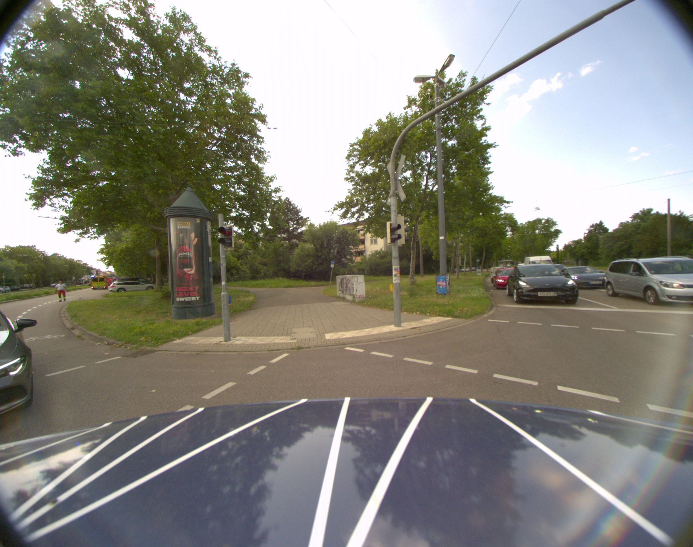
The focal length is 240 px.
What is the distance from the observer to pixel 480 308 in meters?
9.07

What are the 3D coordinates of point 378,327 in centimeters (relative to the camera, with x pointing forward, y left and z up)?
(748, -95, -158)

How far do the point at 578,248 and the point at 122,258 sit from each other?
107 meters

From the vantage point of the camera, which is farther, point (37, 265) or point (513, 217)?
point (37, 265)

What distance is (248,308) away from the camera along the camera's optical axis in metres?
13.3

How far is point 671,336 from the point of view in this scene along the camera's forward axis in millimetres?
5283

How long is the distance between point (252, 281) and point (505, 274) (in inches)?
1271

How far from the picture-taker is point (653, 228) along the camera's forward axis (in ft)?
141

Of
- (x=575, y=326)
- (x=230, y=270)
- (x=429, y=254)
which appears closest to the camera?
(x=575, y=326)

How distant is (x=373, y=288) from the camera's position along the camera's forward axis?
19.1 meters

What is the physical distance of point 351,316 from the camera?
9629 millimetres

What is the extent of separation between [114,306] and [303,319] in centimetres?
1242

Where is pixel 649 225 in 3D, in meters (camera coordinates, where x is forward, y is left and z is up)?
(43.73, -54.20, 9.17)

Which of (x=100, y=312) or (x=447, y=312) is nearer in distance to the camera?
(x=447, y=312)

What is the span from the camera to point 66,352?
6107 millimetres

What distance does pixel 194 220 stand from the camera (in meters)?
9.51

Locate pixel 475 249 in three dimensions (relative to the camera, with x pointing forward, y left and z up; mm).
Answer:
(58537, -30656, 6523)

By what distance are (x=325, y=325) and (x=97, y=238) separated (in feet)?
69.0

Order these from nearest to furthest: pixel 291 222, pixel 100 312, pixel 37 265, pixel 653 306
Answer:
pixel 653 306 → pixel 100 312 → pixel 291 222 → pixel 37 265

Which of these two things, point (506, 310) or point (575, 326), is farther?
point (506, 310)

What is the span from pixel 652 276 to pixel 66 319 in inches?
935

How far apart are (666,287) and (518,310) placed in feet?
13.5

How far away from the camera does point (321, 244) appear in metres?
33.4
